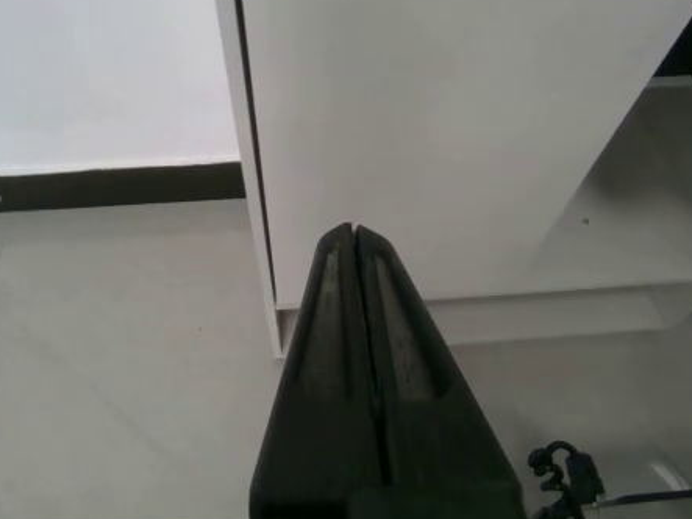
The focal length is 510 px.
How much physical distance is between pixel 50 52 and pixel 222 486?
555 mm

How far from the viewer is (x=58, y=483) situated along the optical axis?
57.2 cm

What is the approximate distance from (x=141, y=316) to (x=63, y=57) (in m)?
0.34

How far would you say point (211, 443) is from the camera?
2.016ft

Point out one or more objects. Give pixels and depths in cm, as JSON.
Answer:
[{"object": "pale floor", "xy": [49, 368], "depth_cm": 64.1}]

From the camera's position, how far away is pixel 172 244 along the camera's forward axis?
75.2cm

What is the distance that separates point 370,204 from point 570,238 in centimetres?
31.7

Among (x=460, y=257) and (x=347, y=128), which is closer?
(x=347, y=128)

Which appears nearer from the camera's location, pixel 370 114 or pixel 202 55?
pixel 370 114

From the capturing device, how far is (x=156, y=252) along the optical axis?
2.441 ft

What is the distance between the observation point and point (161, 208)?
2.568ft

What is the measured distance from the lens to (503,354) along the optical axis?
716mm

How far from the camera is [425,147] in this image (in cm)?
38.7

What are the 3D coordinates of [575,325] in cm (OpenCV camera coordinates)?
(31.3, 9.2, 72.0)

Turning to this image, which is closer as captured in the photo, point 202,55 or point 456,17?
point 456,17

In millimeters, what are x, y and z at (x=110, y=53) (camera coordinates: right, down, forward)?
(-283, -246, 590)

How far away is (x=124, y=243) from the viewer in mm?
746

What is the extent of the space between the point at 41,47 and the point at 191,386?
1.476 feet
